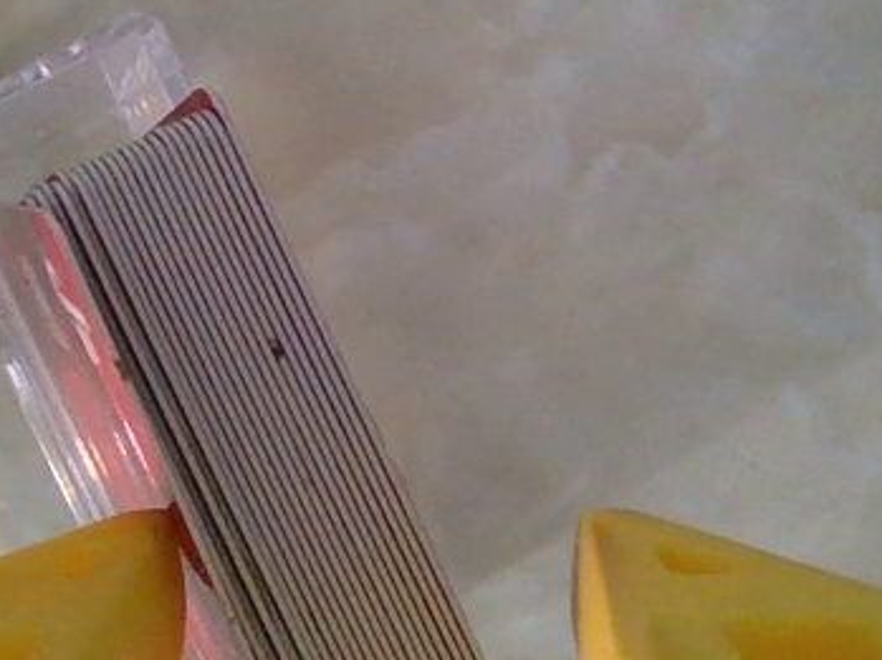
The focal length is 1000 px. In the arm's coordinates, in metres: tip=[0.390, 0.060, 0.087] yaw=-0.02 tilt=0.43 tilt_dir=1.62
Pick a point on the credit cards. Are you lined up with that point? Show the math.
Credit cards: pixel (289, 415)
Going straight down, the gripper lands at: (383, 561)
Gap right in the picture: about -0.008 m
Gap up in the picture: about 0.014 m
Picture right, in the arm's axes = (cos(yaw), sin(yaw)) = (cos(-0.02), sin(-0.02)) = (1.000, -0.020)
Picture up, in the arm's axes = (-sin(yaw), cos(yaw)) = (0.020, 1.000)
Move = gap right * picture right + gap up * picture up = -0.008 * (1.000, -0.020) + 0.014 * (0.020, 1.000) = (-0.008, 0.014) m
New position = tip + move = (0.390, 0.060) + (-0.008, 0.014) = (0.382, 0.074) m
Distance to move = sqrt((-0.008)^2 + 0.014^2) = 0.016 m
Lined up (within 0.02 m)? 0.016 < 0.02, so yes
